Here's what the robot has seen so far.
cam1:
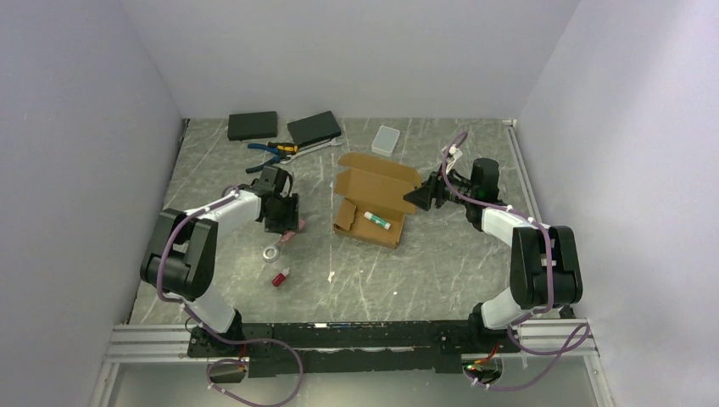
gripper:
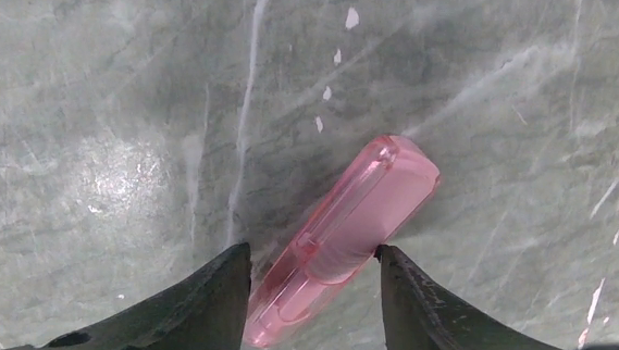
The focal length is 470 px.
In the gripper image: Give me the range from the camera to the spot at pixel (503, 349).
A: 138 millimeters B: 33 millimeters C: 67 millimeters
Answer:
C
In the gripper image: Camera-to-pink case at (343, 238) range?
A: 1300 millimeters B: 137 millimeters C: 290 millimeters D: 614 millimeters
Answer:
B
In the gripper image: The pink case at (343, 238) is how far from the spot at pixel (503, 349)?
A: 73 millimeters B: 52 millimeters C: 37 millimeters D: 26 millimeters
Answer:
A
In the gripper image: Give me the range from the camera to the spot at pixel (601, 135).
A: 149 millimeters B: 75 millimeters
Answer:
A
